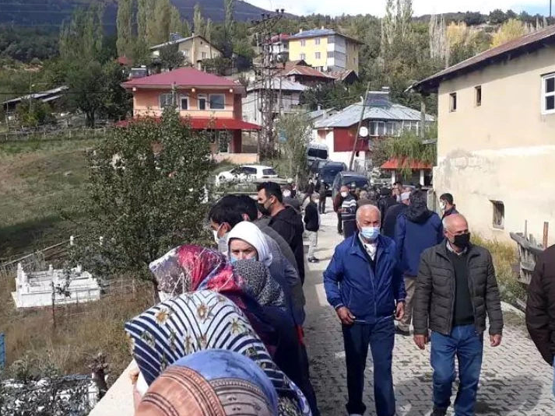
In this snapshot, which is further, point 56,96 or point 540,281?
point 56,96

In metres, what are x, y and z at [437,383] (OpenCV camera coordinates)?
(1.28, 1.40, 5.26)

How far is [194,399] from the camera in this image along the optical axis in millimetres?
1280

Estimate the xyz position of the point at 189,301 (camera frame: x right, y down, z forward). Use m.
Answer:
(-0.30, 0.31, 2.24)

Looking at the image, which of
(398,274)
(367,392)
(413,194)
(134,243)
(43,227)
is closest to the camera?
(398,274)

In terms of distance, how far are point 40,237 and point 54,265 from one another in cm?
940

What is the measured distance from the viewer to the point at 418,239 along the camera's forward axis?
25.0ft

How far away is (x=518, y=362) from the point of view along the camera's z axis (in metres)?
7.46

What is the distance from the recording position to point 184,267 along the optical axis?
3054 mm

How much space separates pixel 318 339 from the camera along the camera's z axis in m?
8.61

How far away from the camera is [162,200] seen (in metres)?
10.1

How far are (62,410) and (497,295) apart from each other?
3.56 metres

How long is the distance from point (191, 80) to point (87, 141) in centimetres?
864

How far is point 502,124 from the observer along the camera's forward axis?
1735cm

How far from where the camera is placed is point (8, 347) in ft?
44.8

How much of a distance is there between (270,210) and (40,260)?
15784mm

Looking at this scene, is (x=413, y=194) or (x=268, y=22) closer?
(x=413, y=194)

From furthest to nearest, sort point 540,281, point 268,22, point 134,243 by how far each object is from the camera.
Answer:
1. point 268,22
2. point 134,243
3. point 540,281

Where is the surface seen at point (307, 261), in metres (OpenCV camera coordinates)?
(0.72, 1.25, 15.36)

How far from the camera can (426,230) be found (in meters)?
7.62

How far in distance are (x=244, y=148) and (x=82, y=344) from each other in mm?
37108

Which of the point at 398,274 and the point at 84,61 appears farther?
the point at 84,61

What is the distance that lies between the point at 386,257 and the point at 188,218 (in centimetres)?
559
